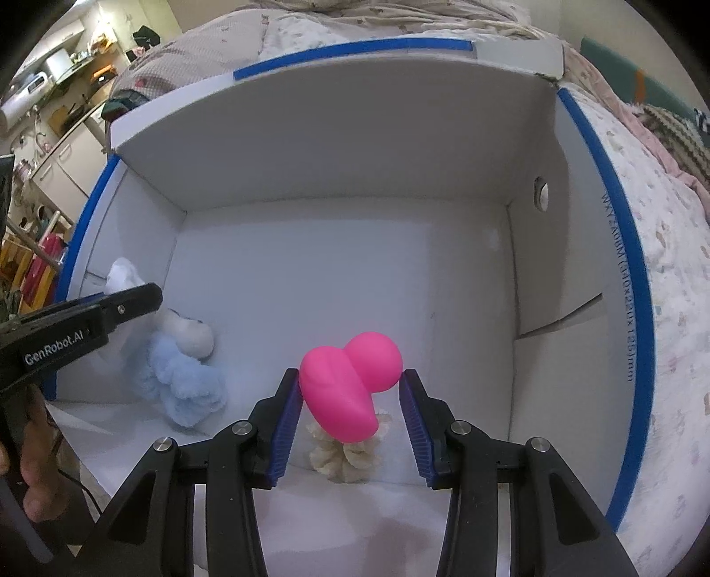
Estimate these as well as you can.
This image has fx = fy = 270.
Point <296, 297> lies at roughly 202 millimetres from the camera.
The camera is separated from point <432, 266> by 188 millimetres.
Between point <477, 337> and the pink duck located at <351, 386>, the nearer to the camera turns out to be the pink duck located at <351, 386>.
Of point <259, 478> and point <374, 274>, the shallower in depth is point <259, 478>.
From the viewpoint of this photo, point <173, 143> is 150 millimetres away.
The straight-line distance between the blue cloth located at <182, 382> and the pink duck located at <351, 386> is 132 millimetres.
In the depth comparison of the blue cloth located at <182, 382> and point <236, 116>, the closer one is point <236, 116>.
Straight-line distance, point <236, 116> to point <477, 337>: 219 millimetres.
